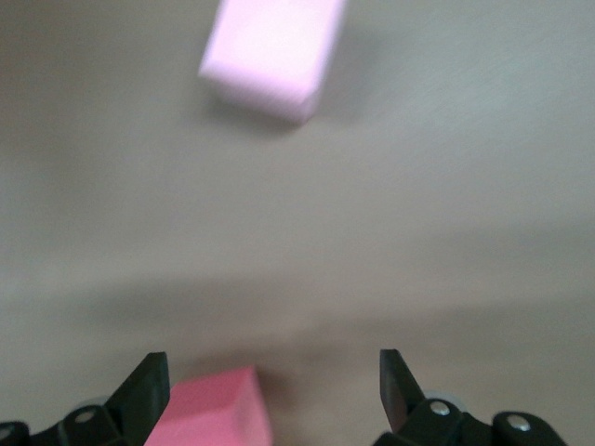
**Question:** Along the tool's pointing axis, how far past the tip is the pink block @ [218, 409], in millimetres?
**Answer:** 44 mm

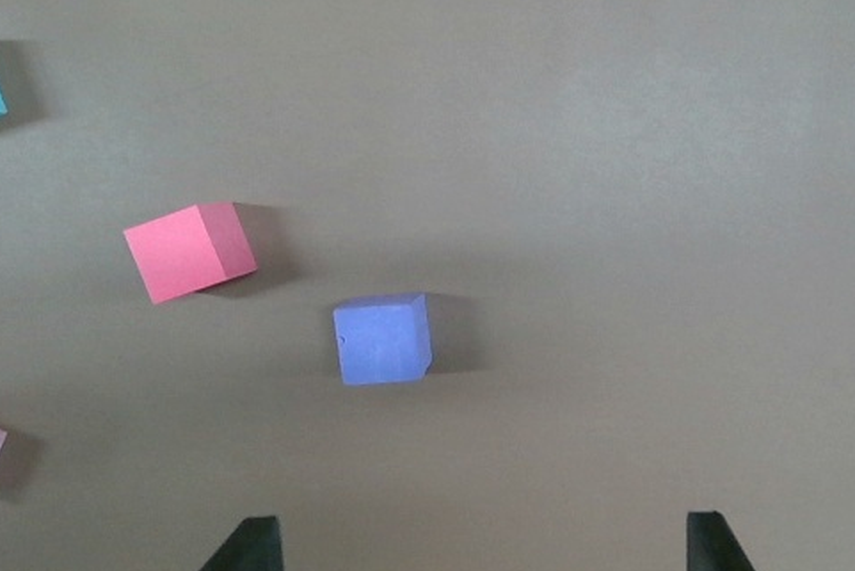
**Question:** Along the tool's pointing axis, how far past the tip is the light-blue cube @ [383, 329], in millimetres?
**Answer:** 343 mm

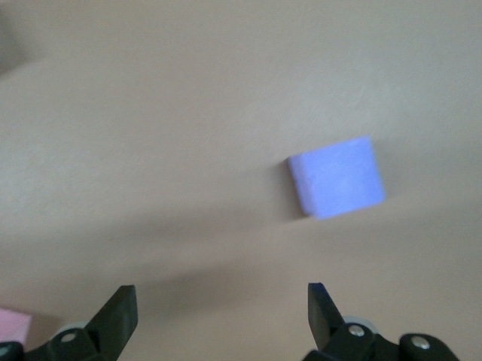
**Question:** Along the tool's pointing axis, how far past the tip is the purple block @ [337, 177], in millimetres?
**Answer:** 81 mm

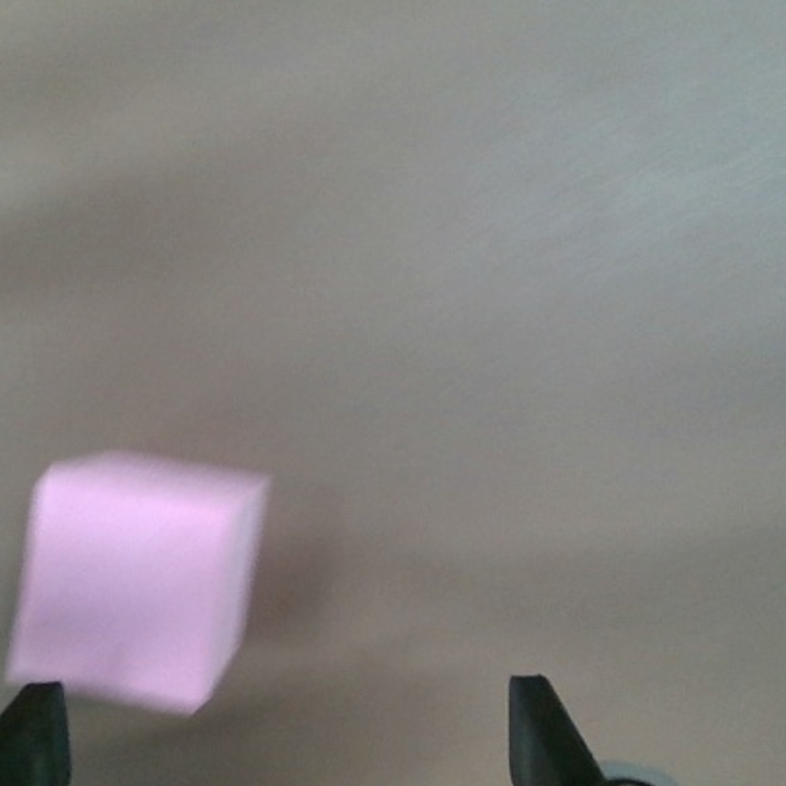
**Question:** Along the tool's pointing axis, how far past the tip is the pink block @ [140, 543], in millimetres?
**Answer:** 57 mm

